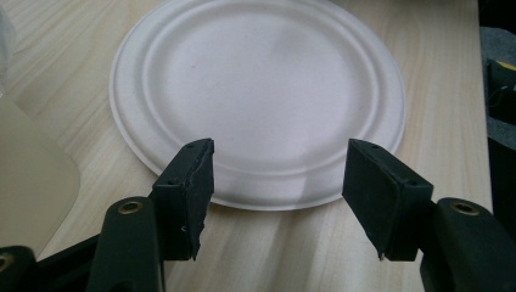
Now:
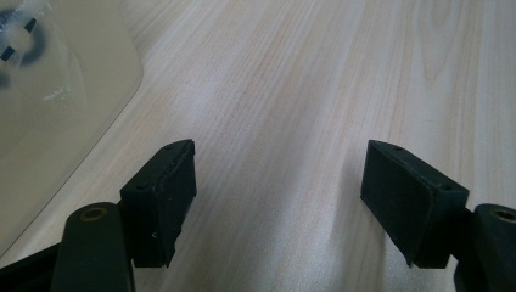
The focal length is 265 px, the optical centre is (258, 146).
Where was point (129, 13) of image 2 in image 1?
[70, 102]
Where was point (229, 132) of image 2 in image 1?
hidden
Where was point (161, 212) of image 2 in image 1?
on the gripper
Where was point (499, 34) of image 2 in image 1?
[436, 133]
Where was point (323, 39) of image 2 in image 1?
[271, 139]
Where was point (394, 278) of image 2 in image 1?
out of view
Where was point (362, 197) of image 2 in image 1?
on the gripper
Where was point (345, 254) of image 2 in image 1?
out of view
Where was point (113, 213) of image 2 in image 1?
on the gripper
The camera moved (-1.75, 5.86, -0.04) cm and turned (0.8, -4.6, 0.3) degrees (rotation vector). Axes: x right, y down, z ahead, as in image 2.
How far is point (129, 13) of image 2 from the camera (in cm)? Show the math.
Same point in image 1: (70, 102)
Lens distortion: small
Without the rotation = (70, 102) rotated by (-0.8, 4.6, -0.3) degrees = (100, 109)
Shift in y = 109 - 13 = 96 px
Pixels from centre = 109 - 146 = -37 px
Depth = (focal length * move down - pixels from centre * move ahead) / shift = (265 * 5.86 - (-37) * (-0.04)) / 96 = (1552.9 - 1.48) / 96 = 1551.42 / 96 = 16.2 cm
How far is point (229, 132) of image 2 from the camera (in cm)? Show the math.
Same point in image 1: hidden, so can't triangulate
Estimated depth: about 12.1 cm
